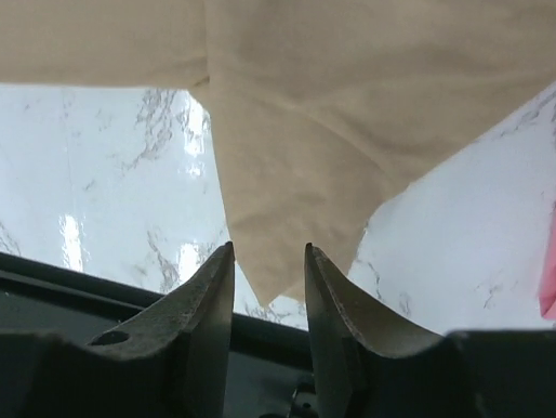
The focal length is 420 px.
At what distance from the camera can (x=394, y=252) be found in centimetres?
26.5

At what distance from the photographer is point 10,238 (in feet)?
1.053

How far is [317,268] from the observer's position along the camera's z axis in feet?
0.396

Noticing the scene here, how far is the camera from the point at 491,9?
19.3cm

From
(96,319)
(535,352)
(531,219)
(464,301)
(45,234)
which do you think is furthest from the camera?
(96,319)

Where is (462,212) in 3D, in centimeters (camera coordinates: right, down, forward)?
(10.6, 0.2, 24.4)

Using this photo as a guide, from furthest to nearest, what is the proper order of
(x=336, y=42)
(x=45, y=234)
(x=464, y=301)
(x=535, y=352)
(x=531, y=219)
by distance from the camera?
(x=45, y=234), (x=464, y=301), (x=531, y=219), (x=336, y=42), (x=535, y=352)

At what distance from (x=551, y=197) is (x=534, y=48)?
0.269 ft

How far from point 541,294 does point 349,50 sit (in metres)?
0.185

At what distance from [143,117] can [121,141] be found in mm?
24

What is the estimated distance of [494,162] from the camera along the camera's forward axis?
0.227 metres

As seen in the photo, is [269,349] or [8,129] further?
[269,349]

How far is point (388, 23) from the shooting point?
20.3cm

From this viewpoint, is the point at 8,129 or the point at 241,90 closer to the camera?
the point at 241,90

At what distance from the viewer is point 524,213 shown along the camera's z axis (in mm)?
238

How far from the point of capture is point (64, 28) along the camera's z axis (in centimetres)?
23.0

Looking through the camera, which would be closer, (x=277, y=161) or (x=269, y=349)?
(x=277, y=161)

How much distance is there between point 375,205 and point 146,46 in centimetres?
15.6

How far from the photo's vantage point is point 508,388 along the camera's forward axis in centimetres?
3.2

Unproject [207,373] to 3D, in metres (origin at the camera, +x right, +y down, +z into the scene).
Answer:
(-0.015, 0.036, 0.092)

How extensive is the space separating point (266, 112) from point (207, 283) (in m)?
0.147

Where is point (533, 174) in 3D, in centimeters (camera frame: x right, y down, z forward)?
(13.7, -1.8, 22.6)

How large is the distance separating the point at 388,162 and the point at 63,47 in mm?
196
